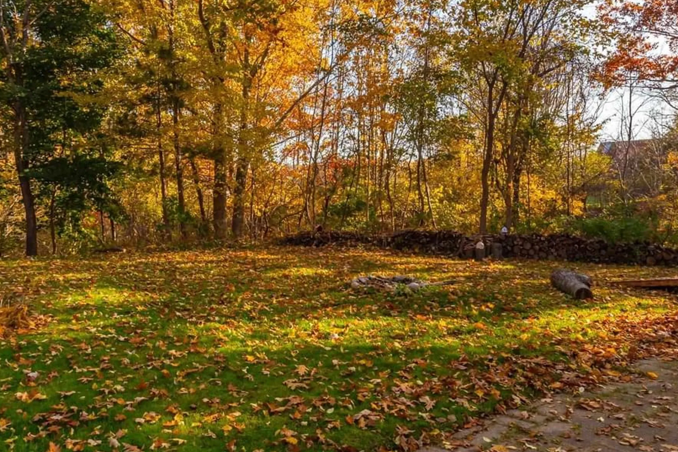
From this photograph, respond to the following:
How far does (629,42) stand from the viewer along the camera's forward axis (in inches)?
442

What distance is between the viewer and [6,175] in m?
13.3

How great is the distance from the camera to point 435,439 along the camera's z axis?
368cm

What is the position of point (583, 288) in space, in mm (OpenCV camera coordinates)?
(3786, 956, 8199)

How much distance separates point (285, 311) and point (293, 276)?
2.46 meters

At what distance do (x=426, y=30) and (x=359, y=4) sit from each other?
2.22 m

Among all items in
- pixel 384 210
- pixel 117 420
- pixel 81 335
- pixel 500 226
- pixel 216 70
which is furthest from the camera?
pixel 384 210

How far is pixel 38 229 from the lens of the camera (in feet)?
44.3

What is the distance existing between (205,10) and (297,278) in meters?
7.92

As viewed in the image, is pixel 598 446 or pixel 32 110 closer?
pixel 598 446

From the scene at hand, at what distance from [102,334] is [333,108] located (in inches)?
497

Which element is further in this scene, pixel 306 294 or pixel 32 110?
pixel 32 110

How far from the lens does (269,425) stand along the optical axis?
358 centimetres

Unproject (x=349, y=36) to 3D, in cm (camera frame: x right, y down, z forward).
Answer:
(23, -571, 1437)

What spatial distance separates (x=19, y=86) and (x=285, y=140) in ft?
24.5

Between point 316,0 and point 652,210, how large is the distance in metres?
11.7

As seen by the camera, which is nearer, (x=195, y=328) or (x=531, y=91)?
(x=195, y=328)

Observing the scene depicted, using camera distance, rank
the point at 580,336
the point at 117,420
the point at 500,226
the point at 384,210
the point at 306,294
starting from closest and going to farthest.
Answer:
the point at 117,420
the point at 580,336
the point at 306,294
the point at 500,226
the point at 384,210

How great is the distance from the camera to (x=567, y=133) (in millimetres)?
16515

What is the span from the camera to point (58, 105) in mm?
11441

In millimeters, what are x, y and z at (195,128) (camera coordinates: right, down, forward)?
(-3537, -2398, 11493)

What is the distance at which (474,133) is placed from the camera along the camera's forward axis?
1738cm

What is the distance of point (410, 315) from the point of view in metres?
6.69
